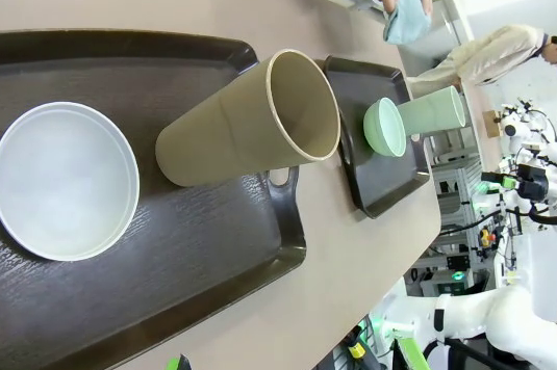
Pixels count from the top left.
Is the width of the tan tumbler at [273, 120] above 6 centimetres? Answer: Yes
